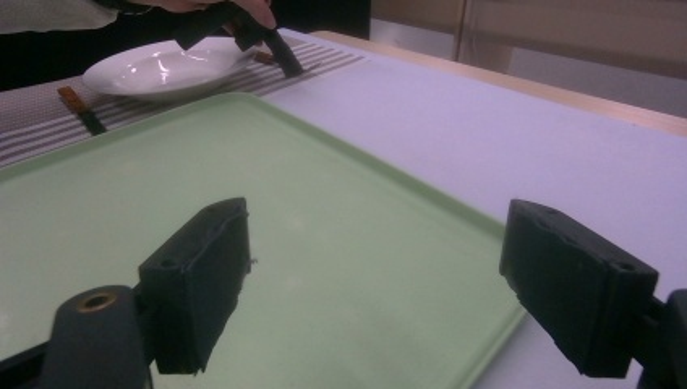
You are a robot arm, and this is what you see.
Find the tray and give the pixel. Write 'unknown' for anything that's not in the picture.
x=323, y=237
